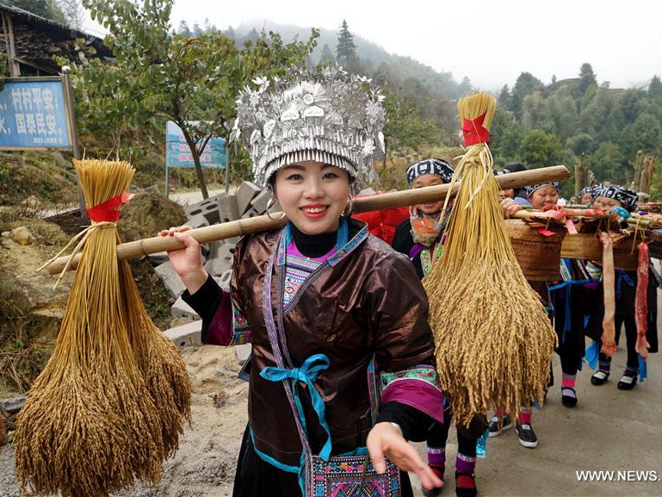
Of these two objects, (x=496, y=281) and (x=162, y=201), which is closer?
(x=496, y=281)

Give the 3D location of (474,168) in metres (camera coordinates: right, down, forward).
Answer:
(0.57, -0.32, 1.93)

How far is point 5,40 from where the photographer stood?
14.7 metres

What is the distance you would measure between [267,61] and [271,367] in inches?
294

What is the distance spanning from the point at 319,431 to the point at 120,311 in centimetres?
84

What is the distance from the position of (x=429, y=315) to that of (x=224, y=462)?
231 cm

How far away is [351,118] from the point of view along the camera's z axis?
1.66 meters

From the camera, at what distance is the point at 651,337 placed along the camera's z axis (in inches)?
174

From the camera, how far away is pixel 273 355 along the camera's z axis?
1638mm

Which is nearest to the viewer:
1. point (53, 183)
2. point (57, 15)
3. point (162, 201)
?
point (162, 201)

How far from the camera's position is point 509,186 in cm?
192

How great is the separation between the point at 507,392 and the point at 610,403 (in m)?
3.25

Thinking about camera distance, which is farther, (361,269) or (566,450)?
(566,450)

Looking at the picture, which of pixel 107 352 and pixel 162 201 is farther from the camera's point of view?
pixel 162 201

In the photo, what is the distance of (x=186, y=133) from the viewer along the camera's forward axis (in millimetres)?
7785

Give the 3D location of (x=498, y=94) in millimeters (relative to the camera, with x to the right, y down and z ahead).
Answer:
(25138, -23089, 73033)

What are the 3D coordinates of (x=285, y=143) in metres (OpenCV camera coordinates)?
(-0.15, -0.34, 1.58)

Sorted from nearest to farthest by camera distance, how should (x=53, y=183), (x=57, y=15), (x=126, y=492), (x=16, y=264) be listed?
1. (x=126, y=492)
2. (x=16, y=264)
3. (x=53, y=183)
4. (x=57, y=15)

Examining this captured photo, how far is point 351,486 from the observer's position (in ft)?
5.21

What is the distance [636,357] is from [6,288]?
5.96 metres

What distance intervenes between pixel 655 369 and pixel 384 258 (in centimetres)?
475

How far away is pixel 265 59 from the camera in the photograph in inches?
319

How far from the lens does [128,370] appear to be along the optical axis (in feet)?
5.64
